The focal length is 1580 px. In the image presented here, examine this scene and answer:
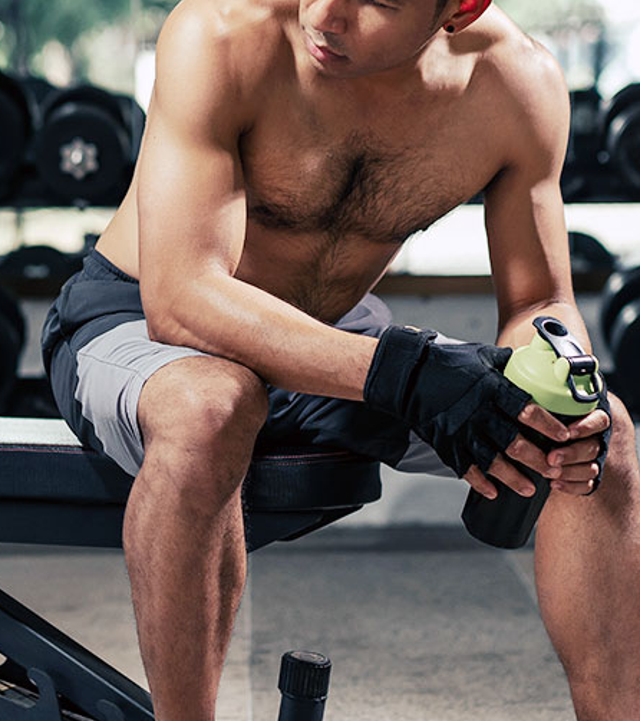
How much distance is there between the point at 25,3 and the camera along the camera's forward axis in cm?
429

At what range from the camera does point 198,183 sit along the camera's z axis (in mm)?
1712

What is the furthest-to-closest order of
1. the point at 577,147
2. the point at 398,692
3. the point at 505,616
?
the point at 577,147
the point at 505,616
the point at 398,692

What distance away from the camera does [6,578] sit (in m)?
3.50

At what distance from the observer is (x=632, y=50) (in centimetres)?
432

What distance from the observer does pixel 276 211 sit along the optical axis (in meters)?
1.85

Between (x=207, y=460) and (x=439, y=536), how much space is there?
253cm

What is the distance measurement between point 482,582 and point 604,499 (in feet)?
6.01

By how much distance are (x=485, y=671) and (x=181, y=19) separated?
1416mm

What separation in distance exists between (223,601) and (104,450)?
24cm

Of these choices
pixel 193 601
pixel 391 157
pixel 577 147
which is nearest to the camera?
pixel 193 601

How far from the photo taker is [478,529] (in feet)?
5.36

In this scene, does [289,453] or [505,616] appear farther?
[505,616]

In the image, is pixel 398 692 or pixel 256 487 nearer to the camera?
pixel 256 487

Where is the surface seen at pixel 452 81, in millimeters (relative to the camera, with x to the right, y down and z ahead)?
(154, -324, 1852)

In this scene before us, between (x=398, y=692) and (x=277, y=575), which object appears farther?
(x=277, y=575)

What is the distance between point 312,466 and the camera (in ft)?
5.57

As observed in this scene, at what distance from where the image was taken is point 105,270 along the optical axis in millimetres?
1982

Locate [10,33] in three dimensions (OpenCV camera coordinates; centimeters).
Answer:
(-84, -89, 428)

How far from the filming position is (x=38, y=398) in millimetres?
3542

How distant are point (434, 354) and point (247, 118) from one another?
0.40 metres

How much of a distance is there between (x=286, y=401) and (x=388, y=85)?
38 centimetres

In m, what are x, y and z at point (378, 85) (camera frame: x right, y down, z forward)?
(0.07, -0.32, 1.83)
